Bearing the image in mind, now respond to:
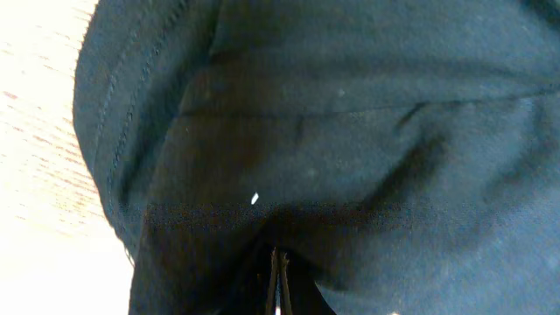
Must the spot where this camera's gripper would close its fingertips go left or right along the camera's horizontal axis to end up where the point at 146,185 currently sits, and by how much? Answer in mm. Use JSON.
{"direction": "left", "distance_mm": 53}

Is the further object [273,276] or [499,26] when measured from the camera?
[499,26]

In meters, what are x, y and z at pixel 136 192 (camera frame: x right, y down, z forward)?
(-0.059, 0.014, 0.115)

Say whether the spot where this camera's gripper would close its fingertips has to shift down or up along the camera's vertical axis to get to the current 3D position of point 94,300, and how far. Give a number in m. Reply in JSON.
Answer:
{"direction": "down", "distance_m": 0.034}

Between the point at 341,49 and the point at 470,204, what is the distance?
0.285ft

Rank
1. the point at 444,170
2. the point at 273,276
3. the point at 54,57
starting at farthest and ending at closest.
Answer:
the point at 444,170 > the point at 54,57 > the point at 273,276

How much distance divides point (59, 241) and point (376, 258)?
139 millimetres

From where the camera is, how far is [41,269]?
12.9 centimetres

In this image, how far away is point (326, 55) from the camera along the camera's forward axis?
0.342ft

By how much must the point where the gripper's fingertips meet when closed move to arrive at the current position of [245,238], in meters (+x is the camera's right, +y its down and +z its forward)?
(-0.013, -0.002, 0.017)

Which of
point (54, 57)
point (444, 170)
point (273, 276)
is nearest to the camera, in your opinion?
point (273, 276)

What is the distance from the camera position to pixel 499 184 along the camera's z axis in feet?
0.399

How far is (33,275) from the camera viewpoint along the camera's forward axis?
13.0 cm

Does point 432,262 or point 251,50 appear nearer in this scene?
point 251,50

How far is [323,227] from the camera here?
12.0 cm

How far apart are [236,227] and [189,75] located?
0.060 metres

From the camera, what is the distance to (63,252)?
0.411ft

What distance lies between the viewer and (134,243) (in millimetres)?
120

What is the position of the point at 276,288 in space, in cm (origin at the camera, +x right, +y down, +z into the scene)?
(-0.1, 3.3, 7.2)

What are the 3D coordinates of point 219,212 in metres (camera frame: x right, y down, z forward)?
(-0.024, 0.021, 0.113)

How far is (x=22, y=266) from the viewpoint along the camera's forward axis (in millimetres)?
128

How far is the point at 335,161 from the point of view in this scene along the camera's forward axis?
0.374 feet

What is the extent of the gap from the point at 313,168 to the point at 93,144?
8.7 centimetres

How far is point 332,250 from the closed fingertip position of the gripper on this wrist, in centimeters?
3.6

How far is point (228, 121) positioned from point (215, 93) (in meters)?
0.011

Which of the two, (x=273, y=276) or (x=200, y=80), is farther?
(x=200, y=80)

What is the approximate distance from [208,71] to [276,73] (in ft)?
0.081
